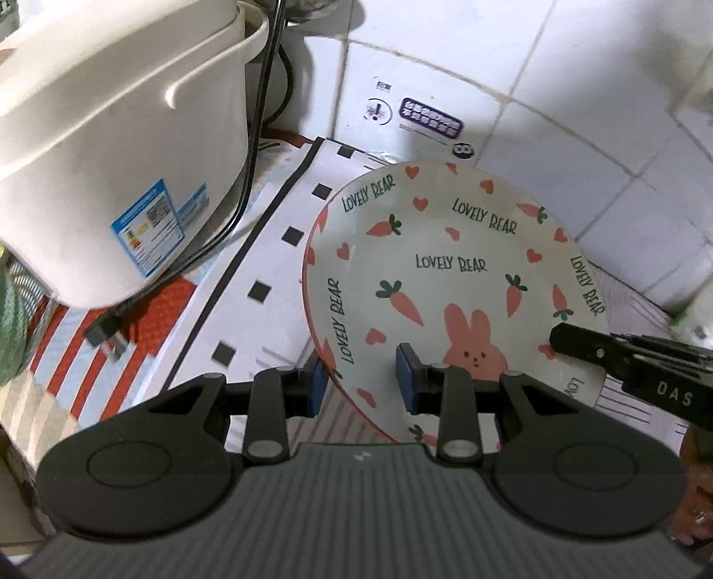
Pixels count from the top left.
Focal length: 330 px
Prompt: Give the depth of the red striped cloth at x=89, y=356 relative to the camera.
Response: 201 mm.

Prompt: Pick the farther one: the white rice cooker at x=112, y=134 or the white tiled wall at x=579, y=112.
Response: The white tiled wall.

Prompt: Compute the norm of the vector from the cream plate at x=446, y=263 to the red striped cloth at x=89, y=356.
Response: 282 mm.

